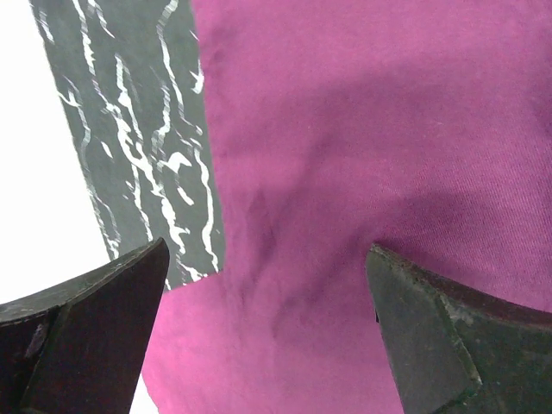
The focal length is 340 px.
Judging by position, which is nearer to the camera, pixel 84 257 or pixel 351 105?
pixel 351 105

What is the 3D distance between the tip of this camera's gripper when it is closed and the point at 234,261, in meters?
0.048

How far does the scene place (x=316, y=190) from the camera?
0.503ft

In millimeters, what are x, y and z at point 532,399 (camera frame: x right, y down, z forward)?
(46, 34, 59)

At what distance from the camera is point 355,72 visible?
0.434 ft

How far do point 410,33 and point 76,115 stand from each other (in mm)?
211

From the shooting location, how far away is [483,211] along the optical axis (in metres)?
0.121

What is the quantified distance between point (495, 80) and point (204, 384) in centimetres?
24.7

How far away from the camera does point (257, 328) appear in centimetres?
19.7

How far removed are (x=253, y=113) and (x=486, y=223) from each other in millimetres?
107

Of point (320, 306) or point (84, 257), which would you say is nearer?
point (320, 306)

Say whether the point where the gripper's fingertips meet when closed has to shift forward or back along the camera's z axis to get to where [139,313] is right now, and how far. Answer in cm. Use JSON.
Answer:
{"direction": "back", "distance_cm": 3.1}

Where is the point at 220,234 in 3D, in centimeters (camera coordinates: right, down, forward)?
(-2.8, 1.4, 19.3)

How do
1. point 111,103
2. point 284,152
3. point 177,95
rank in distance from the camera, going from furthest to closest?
point 111,103 > point 177,95 > point 284,152

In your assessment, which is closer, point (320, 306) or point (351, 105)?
point (351, 105)

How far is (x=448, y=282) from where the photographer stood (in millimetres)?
99

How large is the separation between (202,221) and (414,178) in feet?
0.385

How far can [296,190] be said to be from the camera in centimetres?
15.9

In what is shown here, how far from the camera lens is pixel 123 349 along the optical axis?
0.106m

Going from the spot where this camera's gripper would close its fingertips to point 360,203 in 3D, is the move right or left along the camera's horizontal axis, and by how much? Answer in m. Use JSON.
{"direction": "right", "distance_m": 0.040}

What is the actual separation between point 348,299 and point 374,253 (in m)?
0.031

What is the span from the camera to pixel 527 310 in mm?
80

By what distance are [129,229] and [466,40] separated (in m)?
0.216

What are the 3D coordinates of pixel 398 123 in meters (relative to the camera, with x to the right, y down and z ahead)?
(0.050, -0.033, 0.131)

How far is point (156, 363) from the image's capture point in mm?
266

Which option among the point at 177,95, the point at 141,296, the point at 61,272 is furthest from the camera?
the point at 61,272

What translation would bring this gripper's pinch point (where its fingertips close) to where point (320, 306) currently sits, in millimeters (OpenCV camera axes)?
(27, 29, 16)
